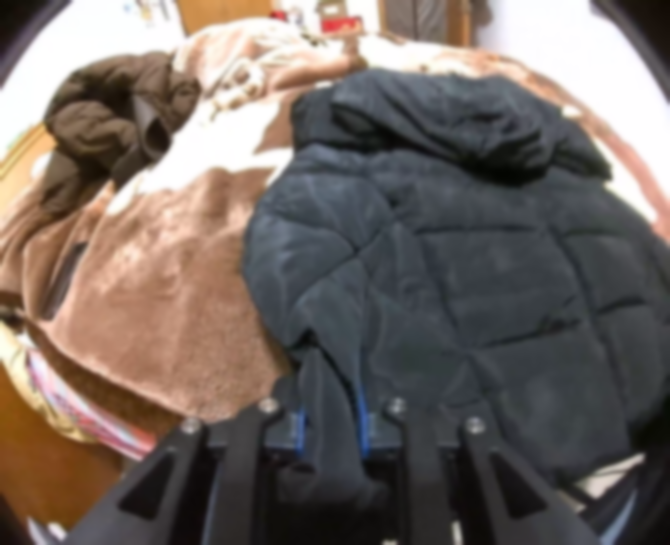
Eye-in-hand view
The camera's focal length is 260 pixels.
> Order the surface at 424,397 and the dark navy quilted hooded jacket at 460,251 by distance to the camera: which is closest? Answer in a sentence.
Between the surface at 424,397 and the dark navy quilted hooded jacket at 460,251, the one more in the foreground is the surface at 424,397.
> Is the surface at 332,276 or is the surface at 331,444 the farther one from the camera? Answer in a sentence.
Comparing the surface at 331,444 and the surface at 332,276, the more distant object is the surface at 332,276.
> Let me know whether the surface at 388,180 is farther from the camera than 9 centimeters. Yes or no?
Yes
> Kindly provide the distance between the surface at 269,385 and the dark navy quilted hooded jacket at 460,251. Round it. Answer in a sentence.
Between the surface at 269,385 and the dark navy quilted hooded jacket at 460,251, the distance is 15 centimeters.
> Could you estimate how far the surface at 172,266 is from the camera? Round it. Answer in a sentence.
By my estimate, the surface at 172,266 is 21 centimeters from the camera.
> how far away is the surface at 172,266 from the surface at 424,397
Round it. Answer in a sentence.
The straight-line distance between the surface at 424,397 and the surface at 172,266 is 23 centimeters.
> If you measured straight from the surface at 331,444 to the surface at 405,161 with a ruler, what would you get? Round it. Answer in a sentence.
The surface at 331,444 and the surface at 405,161 are 23 centimeters apart.
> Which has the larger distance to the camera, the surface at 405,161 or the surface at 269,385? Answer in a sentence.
Measured from the camera, the farther of the surface at 405,161 and the surface at 269,385 is the surface at 405,161.
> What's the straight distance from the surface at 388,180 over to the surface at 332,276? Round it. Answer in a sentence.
The 3D distance between the surface at 388,180 and the surface at 332,276 comes to 12 centimeters.
